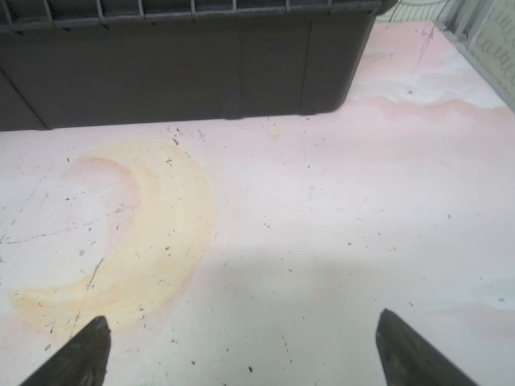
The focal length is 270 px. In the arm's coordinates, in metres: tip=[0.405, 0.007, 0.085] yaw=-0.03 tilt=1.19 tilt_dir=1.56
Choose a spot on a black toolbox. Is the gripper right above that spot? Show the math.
Black toolbox: pixel (27, 31)
Where the gripper would land: (244, 366)
Error right in the image ≈ -0.142 m
Error up in the image ≈ 0.160 m
Image right, in the arm's axes = (cos(yaw), sin(yaw)) = (cos(-0.03), sin(-0.03)) = (1.000, -0.030)
Image up, in the arm's axes = (-sin(yaw), cos(yaw)) = (0.030, 1.000)
Move = error right * image right + error up * image up = -0.142 * (1.000, -0.030) + 0.160 * (0.030, 1.000) = (-0.137, 0.164) m
Goal = tip + move = (0.405, 0.007) + (-0.137, 0.164) = (0.268, 0.171) m
Distance to move = sqrt((-0.137)^2 + 0.164^2) = 0.214 m
Lined up (within 0.02 m)? 0.214 >= 0.02, so no
